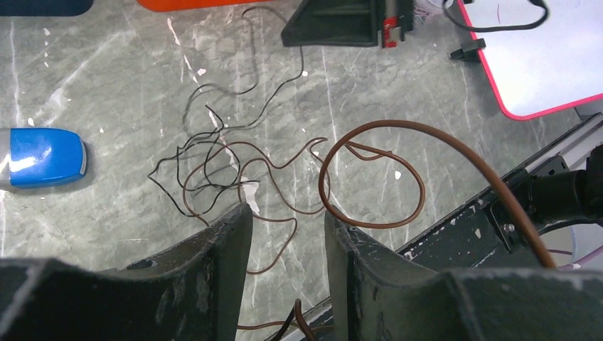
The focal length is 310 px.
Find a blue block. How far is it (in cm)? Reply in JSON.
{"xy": [43, 155], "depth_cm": 22.3}
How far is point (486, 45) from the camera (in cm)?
41.5
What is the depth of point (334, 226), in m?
0.111
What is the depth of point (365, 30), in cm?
22.5
